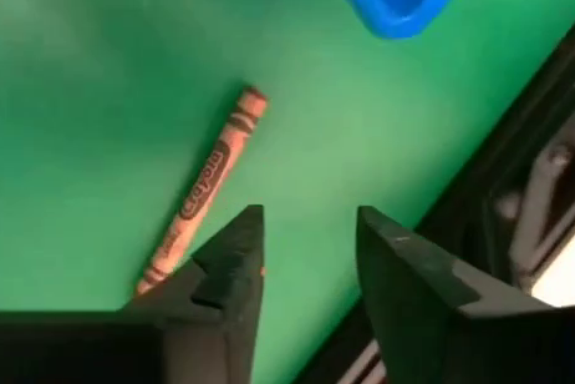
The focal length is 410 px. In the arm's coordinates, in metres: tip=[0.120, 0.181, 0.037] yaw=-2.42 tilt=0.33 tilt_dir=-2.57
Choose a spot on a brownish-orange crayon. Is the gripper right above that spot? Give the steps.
Brownish-orange crayon: pixel (201, 187)
Spot straight below the gripper: (269, 163)
Gap right in the picture ≈ -0.026 m
Gap up in the picture ≈ -0.002 m
Picture right, in the arm's axes = (cos(yaw), sin(yaw)) = (cos(-2.42), sin(-2.42)) = (-0.751, -0.661)
Picture up, in the arm's axes = (-sin(yaw), cos(yaw)) = (0.661, -0.751)
Move = gap right × picture right + gap up × picture up = -0.026 × (-0.751, -0.661) + (-0.002) × (0.661, -0.751) = (0.018, 0.019) m
Goal = tip + move = (0.120, 0.181) + (0.018, 0.019) = (0.138, 0.200) m
Length of the move = √(0.018² + 0.019²) = 0.026 m
Lined up (within 0.02 m)? 0.026 ≥ 0.02, so no
